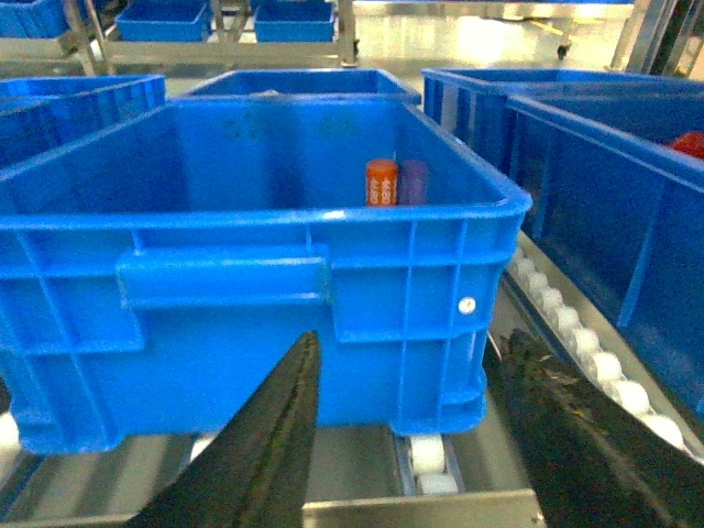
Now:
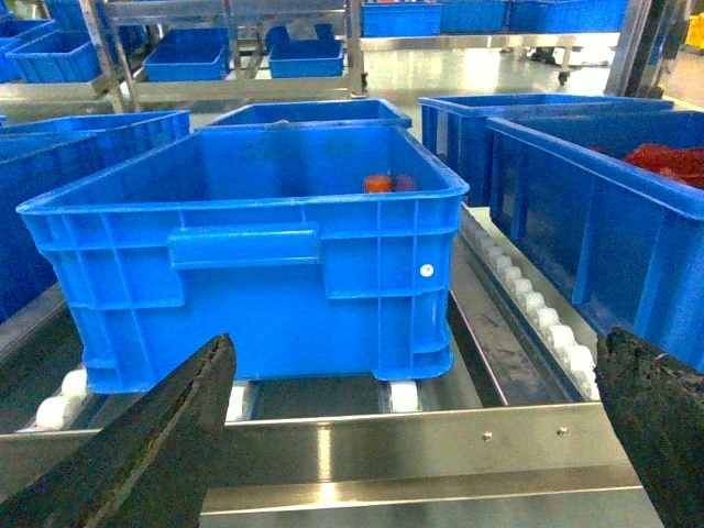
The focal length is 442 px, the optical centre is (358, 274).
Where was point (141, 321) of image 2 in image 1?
[86, 368]
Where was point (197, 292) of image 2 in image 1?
[162, 332]
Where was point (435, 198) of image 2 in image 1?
[490, 217]
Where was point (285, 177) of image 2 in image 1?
[274, 159]
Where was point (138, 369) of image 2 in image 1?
[85, 423]
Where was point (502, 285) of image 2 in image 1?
[526, 295]
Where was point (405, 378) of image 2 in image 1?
[430, 433]
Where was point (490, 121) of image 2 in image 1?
[512, 100]
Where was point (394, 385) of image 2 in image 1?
[415, 440]
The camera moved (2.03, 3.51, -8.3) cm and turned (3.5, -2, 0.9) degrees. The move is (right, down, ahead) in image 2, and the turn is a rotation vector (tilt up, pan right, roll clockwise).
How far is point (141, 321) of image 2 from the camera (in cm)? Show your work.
In image 1: (86, 368)
Lens distortion: small
Corrected for the turn = (86, 368) rotated by (-3.5, 2, -0.9) degrees = (105, 399)
Disparity in y = 399 - 321 = 78 px
Pixels from centre = 399 - 274 = 125 px
Depth = (focal length * move down - pixels from centre * move ahead) / disparity = (442 * 3.51 - 125 * (-8.3)) / 78 = (1551.42 - (-1037.5)) / 78 = 2588.92 / 78 = 33.2 cm
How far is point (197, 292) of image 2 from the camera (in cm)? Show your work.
In image 1: (162, 332)
Lens distortion: small
Corrected for the turn = (162, 332) rotated by (-3.5, 2, -0.9) degrees = (179, 362)
Disparity in y = 362 - 292 = 70 px
Pixels from centre = 362 - 274 = 88 px
Depth = (focal length * move down - pixels from centre * move ahead) / disparity = (442 * 3.51 - 88 * (-8.3)) / 70 = (1551.42 - (-730.4)) / 70 = 2281.82 / 70 = 32.6 cm
